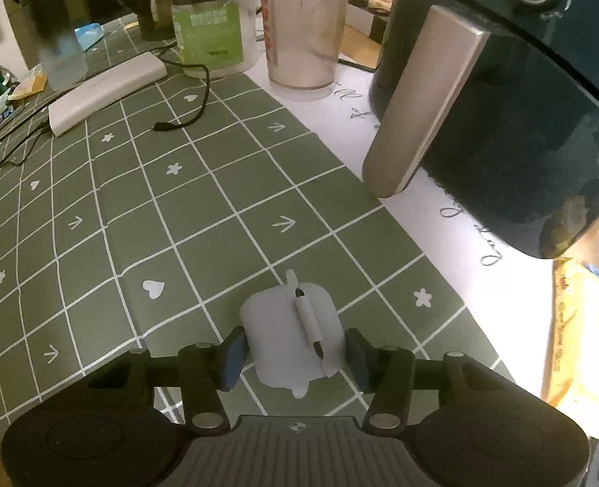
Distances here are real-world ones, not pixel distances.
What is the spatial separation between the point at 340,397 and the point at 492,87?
20.8 cm

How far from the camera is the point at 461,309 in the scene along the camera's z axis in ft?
0.602

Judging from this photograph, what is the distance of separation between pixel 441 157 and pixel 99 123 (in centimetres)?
35.0

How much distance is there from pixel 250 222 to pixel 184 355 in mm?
131

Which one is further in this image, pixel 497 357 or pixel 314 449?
pixel 497 357

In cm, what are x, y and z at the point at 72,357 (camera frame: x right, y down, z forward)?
(-15.3, 7.4, 14.9)

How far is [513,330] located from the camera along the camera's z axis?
176mm

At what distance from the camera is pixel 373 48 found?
381mm

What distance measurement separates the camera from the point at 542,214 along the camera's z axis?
0.164 m

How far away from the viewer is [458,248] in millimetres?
209

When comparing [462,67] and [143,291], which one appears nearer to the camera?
[462,67]

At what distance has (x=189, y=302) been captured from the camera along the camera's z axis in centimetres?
17.6

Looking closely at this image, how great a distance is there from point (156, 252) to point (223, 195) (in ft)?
0.213

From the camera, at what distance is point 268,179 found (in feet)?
0.751

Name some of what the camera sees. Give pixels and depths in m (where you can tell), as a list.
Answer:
- yellow packet (582, 336)
- small grey soft case (276, 329): 0.132 m

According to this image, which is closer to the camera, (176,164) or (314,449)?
(314,449)

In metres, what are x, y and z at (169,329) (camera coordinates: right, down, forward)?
(-0.079, 0.052, 0.166)

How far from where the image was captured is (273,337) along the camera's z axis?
0.130 m
